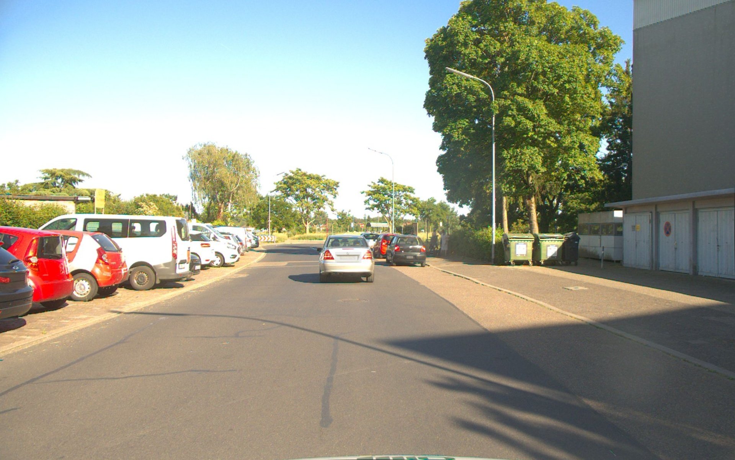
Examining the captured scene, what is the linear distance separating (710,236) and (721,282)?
3.39m

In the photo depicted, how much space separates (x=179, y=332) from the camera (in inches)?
375

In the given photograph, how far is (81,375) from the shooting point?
6.70 m

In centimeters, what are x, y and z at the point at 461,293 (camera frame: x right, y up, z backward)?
(230, -165, -1611)

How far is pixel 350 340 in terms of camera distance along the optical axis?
860cm

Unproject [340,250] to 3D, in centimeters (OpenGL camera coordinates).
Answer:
(-95, -67, -1803)

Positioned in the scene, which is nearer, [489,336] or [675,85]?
[489,336]

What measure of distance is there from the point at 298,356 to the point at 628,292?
432 inches

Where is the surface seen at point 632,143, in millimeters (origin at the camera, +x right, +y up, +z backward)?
(16733, 5064, -39879)

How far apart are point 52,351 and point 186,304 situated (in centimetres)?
553

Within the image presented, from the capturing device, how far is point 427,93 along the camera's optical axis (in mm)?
33689

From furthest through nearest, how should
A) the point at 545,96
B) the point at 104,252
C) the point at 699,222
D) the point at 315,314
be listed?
the point at 545,96
the point at 699,222
the point at 104,252
the point at 315,314

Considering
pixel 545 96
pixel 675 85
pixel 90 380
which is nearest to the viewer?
pixel 90 380

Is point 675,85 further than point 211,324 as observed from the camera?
Yes

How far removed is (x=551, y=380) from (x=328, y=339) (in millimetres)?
3467

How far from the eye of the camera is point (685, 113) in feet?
122

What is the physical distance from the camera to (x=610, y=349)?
830 cm

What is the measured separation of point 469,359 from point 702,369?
2.69 metres

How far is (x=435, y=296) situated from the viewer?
49.7 feet

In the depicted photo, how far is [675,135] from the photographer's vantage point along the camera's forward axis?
3754 centimetres

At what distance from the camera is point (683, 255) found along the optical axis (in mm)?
23581

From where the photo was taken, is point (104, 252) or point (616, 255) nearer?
point (104, 252)

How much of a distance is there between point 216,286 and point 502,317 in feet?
33.0
